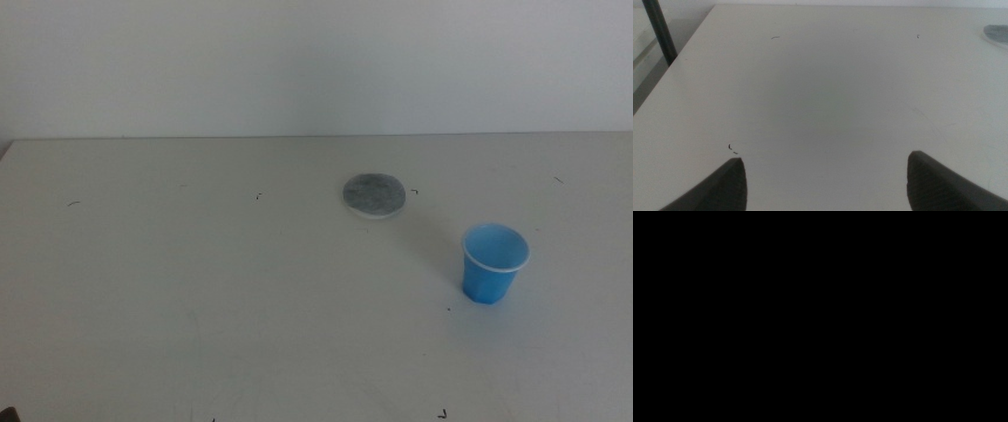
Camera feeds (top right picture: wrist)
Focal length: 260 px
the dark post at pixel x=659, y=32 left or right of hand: left
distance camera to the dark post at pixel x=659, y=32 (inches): 15
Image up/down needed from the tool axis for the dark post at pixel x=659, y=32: up
